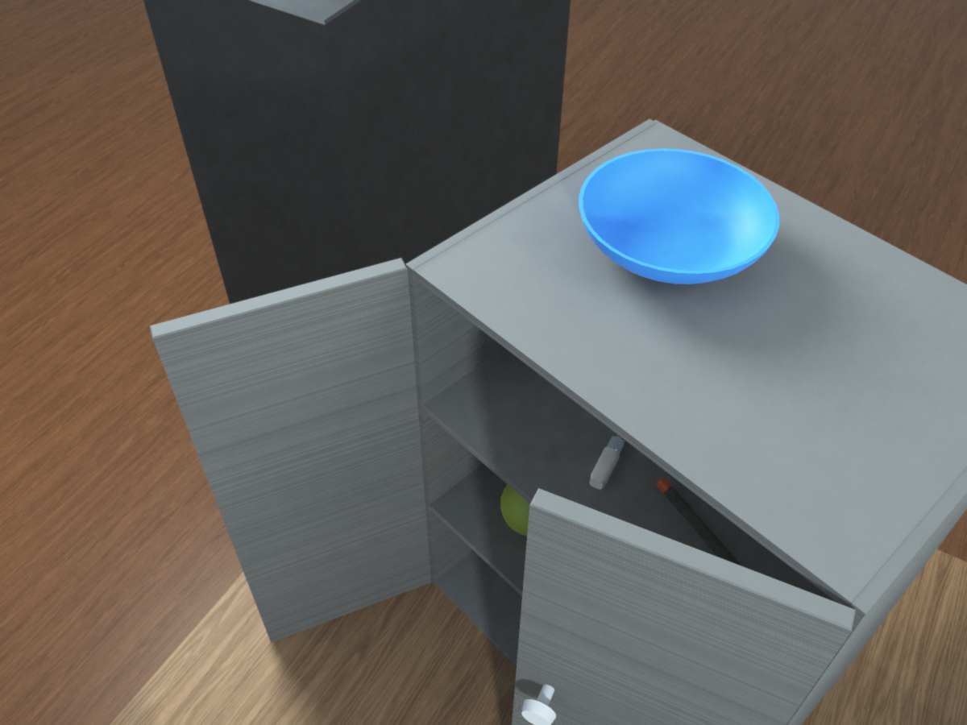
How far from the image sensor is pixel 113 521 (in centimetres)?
211.3

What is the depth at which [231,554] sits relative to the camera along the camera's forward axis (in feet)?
6.75

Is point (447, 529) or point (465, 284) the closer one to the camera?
point (465, 284)

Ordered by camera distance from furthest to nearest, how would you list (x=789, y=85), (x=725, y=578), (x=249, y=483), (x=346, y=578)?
(x=789, y=85), (x=346, y=578), (x=249, y=483), (x=725, y=578)

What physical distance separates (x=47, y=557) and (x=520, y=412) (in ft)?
5.46

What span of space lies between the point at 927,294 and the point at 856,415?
14.5cm

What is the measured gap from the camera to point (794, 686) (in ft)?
1.84

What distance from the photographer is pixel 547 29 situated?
1.95 meters

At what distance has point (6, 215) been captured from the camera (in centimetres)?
286.8

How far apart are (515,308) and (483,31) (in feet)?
3.94

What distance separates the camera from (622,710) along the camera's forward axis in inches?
27.39

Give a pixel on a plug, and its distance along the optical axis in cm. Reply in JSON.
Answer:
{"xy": [607, 462], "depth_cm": 75.2}

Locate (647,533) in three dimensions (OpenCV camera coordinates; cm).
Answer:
(9.8, 10.2, 53.4)

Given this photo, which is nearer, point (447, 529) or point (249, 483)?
point (249, 483)

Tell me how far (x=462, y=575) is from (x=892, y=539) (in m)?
0.61

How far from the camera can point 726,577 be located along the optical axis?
51.6cm

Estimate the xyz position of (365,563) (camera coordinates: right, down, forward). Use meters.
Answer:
(-0.128, 0.218, 0.971)

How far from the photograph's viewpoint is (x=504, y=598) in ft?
3.41
